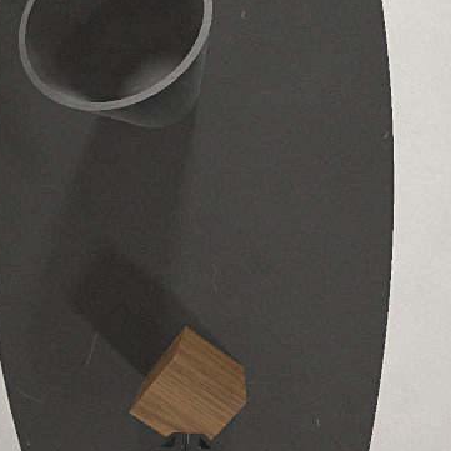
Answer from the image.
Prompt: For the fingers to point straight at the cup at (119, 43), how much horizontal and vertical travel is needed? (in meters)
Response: Slide 0.045 meters left and 0.187 meters up.

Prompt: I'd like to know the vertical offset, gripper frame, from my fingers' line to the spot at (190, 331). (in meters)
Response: You need 0.012 meters up.

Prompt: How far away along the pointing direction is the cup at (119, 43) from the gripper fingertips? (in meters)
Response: Close to 0.078 meters.

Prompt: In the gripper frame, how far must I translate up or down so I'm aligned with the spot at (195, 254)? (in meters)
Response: Around 0.061 meters up, I think.

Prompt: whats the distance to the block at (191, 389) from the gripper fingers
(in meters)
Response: Around 0.057 meters to the block at (191, 389).

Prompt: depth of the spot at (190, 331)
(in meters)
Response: Approximately 0.250 meters.

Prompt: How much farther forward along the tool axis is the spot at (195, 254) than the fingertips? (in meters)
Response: Approximately 0.104 meters.

